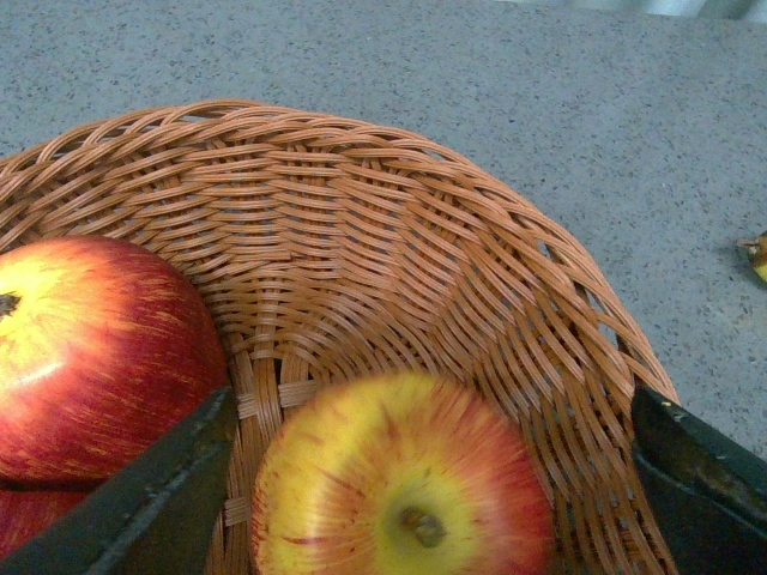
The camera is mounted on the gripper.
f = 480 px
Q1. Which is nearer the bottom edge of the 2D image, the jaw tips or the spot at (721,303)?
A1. the jaw tips

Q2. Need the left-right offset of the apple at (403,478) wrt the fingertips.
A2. left 0.5 cm

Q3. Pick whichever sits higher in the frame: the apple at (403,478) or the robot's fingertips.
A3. the robot's fingertips

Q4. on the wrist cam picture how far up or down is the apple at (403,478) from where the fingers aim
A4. down 1.3 cm

